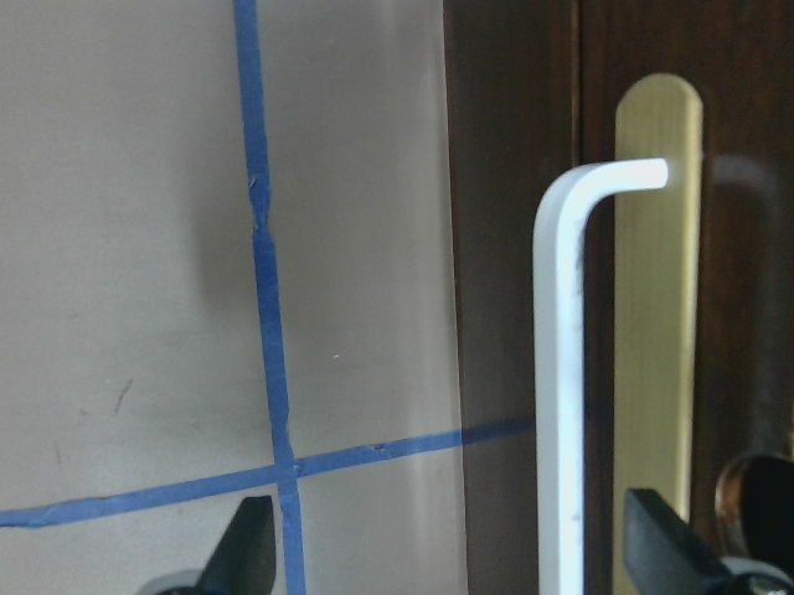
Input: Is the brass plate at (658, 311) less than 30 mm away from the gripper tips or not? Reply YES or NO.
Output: NO.
